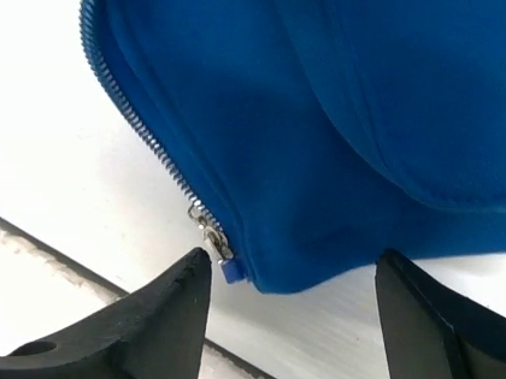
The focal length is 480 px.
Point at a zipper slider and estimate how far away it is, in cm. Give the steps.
Location: (213, 236)
Endpoints: (194, 202), (239, 280)
Span in the image = √((239 − 194)² + (280 − 202)²) = 90 px
Physical span ≈ 3.2 cm
Depth = focal length × physical span ÷ span in the image = 480 × 3.2 ÷ 90 = 17.1 cm
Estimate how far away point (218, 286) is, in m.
0.183
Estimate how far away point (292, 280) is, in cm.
15.5
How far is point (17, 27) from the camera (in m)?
0.166
